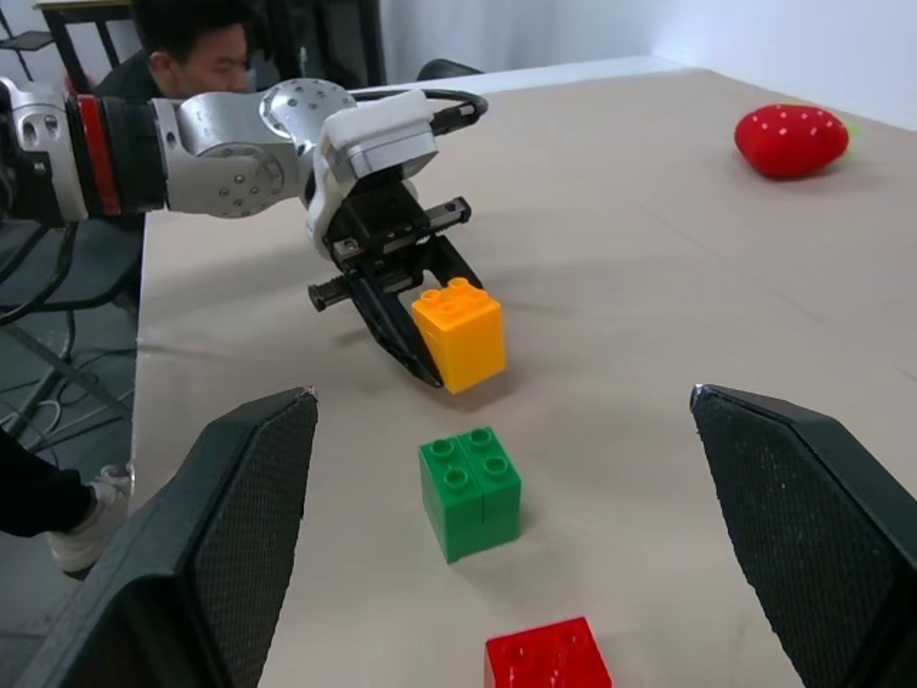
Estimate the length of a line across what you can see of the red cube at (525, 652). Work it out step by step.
Real span ≈ 3.0 cm
Edge pixels: (485, 652), (599, 652)
Span in the image = 599 − 485 = 114 px
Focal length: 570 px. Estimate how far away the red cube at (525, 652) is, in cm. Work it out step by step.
Distance = focal length × real span / span in the image = 570 × 3.0 / 114 = 15.0 cm
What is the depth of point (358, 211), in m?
0.29
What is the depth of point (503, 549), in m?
0.22
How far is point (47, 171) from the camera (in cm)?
26.6
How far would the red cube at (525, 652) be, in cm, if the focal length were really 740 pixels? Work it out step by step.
Distance = focal length × real span / span in the image = 740 × 3.0 / 114 = 19.5 cm
